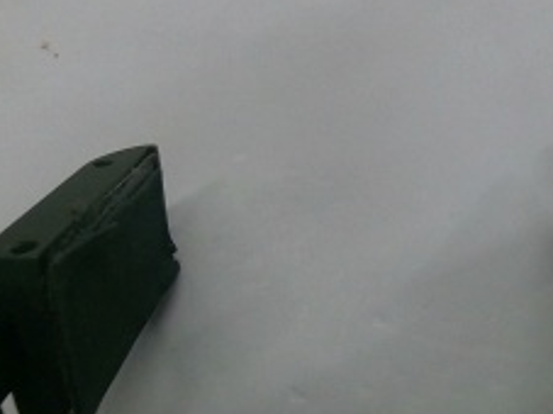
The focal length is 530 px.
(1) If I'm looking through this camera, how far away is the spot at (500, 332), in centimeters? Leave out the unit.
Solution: 9.6
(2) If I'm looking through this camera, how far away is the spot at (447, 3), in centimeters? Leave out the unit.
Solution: 12.4
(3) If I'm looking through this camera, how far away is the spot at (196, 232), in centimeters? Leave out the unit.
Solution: 10.9
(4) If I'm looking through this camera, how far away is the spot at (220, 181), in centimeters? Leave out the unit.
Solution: 11.3
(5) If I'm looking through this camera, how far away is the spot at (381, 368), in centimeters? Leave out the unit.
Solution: 9.6
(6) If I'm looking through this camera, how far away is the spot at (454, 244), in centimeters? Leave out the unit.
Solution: 10.3
